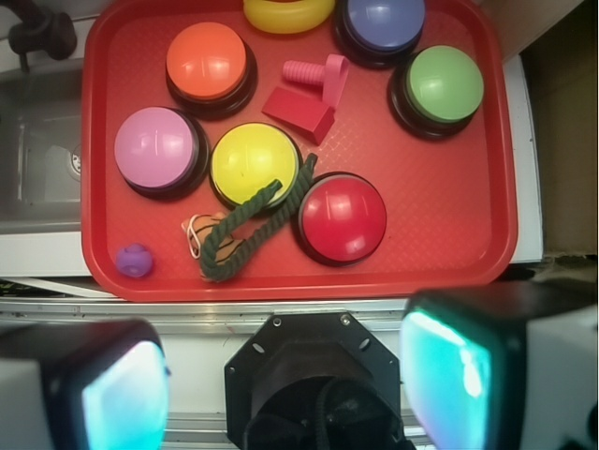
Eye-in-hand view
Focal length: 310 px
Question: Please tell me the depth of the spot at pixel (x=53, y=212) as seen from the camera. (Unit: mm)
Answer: approximately 289 mm

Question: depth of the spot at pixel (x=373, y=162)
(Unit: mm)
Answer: approximately 291 mm

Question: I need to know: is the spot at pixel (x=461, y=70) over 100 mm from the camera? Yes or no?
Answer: yes

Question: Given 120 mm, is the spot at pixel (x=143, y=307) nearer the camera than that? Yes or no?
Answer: no

